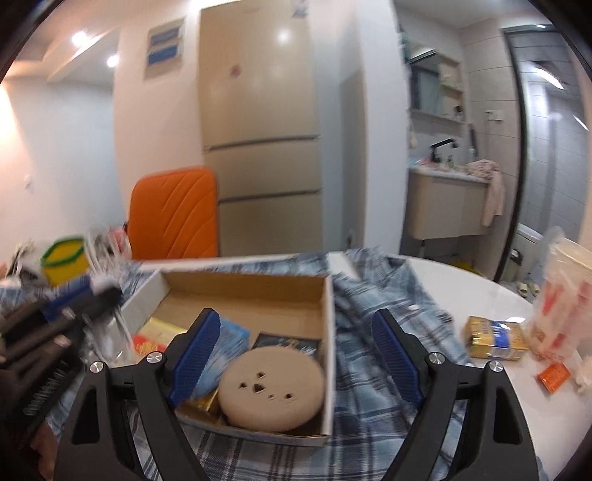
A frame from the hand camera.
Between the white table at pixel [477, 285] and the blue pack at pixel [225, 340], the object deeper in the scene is the white table.
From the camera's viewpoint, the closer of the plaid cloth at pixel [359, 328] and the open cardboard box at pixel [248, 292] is the plaid cloth.
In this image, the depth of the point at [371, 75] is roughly 82.5 cm.
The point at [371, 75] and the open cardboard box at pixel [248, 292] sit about 114.3 cm from each other.
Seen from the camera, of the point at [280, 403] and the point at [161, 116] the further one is the point at [161, 116].
